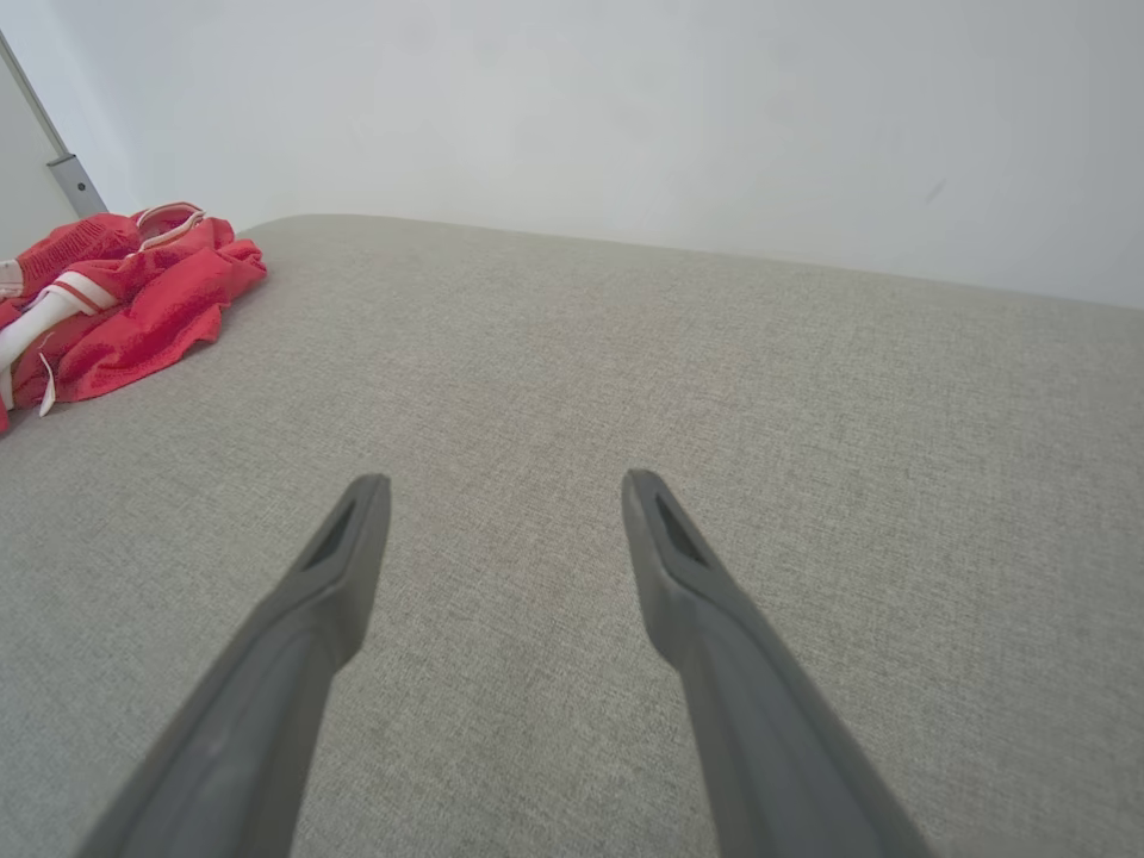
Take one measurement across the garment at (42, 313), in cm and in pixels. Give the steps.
Actual size ≈ 9.3 cm
Opposite edges: (17, 257), (82, 398)
Apparent size = sqrt((82 - 17)^2 + (398 - 257)^2) = 155 px
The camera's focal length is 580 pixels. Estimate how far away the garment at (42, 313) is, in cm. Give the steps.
Depth = focal length * actual size / apparent size = 580 * 9.3 / 155 = 34.8 cm
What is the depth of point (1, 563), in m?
0.26
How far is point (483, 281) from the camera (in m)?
0.36
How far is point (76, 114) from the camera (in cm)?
88.1
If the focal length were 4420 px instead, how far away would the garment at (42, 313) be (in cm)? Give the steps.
Depth = focal length * actual size / apparent size = 4420 * 9.3 / 155 = 265.2 cm
